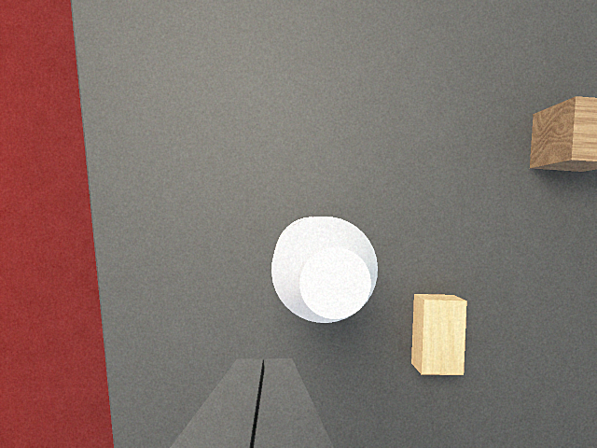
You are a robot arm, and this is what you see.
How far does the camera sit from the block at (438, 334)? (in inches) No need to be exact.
11
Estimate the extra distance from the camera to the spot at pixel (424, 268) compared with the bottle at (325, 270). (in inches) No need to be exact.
5
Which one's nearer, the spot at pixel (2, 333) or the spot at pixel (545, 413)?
spot at pixel (545, 413)
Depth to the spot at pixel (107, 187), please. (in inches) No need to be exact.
11
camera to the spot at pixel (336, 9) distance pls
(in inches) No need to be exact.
11
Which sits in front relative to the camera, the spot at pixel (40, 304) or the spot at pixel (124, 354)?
spot at pixel (124, 354)
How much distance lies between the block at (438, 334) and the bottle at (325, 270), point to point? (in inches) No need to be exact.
6
